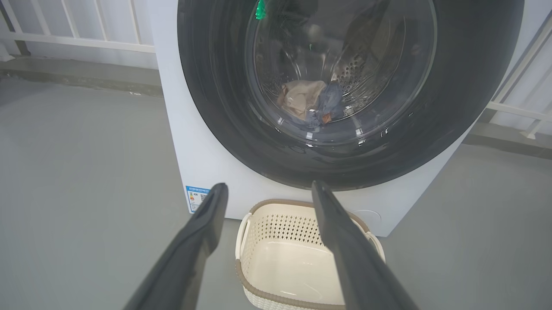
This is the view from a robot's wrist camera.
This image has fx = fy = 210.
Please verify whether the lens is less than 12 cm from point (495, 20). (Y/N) N
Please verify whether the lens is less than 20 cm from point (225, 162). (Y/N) N
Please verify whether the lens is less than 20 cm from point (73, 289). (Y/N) N
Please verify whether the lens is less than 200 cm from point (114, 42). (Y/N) Y
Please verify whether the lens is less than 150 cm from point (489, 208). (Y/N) Y
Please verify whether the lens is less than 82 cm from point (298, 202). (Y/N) Y
